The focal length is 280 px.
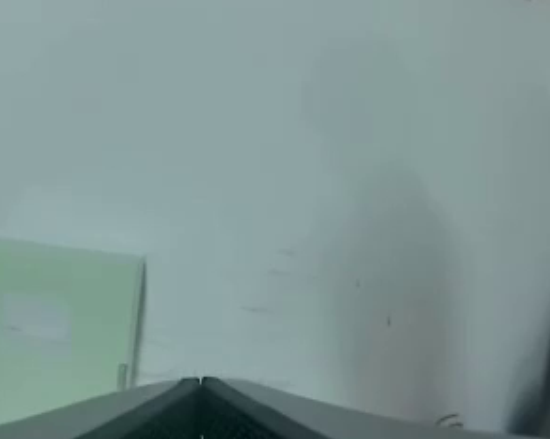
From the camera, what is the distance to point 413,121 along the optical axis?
52.4cm

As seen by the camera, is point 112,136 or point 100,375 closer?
point 100,375

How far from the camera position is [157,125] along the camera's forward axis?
0.379m

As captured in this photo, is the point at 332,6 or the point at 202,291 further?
the point at 332,6

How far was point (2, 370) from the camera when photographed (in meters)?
0.221

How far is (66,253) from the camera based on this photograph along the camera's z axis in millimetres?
261

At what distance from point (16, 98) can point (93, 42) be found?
6.14 inches

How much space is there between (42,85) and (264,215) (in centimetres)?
40.6

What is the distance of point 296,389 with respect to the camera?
416 millimetres

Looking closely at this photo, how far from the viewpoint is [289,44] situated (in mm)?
457

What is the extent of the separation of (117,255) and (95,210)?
0.108 metres

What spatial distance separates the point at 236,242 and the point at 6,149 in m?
0.384

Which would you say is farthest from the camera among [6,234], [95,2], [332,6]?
[332,6]

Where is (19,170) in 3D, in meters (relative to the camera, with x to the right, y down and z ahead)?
(-0.367, -0.080, 0.309)

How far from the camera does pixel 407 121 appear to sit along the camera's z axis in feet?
1.705

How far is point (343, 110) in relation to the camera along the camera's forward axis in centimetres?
47.6

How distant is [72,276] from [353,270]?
15.80 inches

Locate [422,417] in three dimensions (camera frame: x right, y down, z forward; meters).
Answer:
(0.319, 0.384, 0.501)

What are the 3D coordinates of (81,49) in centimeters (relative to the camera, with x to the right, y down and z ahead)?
(-28.9, -28.2, 35.0)

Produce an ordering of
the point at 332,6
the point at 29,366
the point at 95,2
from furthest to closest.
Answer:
the point at 332,6 → the point at 95,2 → the point at 29,366

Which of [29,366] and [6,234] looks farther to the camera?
[6,234]

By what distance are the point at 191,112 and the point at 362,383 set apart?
52.0 centimetres

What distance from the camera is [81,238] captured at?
0.334m
